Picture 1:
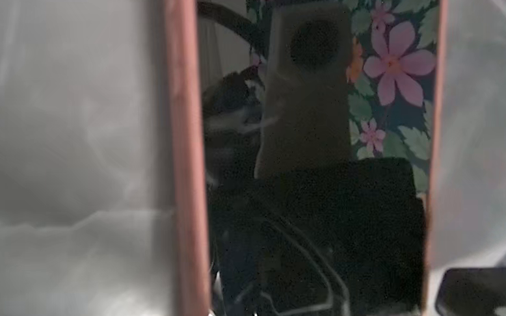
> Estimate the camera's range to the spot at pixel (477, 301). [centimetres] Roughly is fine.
15
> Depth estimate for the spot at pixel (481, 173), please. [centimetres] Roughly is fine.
16
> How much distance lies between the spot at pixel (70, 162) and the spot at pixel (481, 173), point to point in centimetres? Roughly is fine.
14
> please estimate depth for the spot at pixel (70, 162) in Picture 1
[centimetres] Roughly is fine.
8
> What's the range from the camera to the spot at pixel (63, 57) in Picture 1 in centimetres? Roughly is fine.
8
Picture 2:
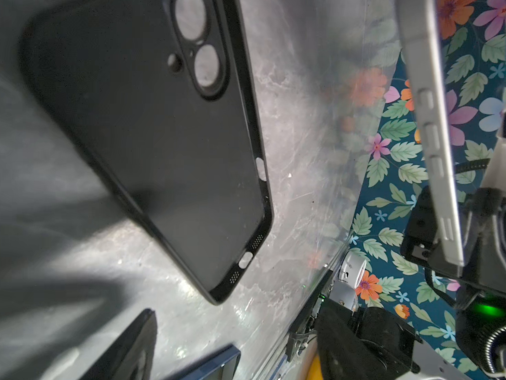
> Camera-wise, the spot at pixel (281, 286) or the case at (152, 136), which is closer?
case at (152, 136)
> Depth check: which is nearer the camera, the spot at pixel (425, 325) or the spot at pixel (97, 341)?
spot at pixel (97, 341)
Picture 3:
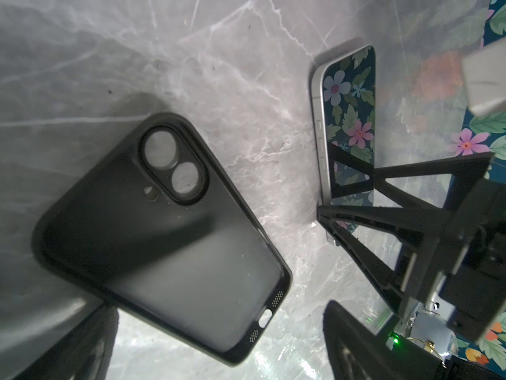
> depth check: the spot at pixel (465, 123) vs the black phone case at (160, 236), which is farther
spot at pixel (465, 123)
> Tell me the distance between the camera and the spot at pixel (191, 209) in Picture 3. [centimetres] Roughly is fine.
11
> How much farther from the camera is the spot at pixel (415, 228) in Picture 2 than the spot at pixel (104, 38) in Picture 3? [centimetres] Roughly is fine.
15
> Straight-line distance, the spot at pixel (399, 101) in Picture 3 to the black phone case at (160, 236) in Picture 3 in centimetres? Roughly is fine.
28
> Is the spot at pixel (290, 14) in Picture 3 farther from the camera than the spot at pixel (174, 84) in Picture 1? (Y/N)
Y.
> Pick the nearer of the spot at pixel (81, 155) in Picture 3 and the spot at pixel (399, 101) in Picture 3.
spot at pixel (81, 155) in Picture 3
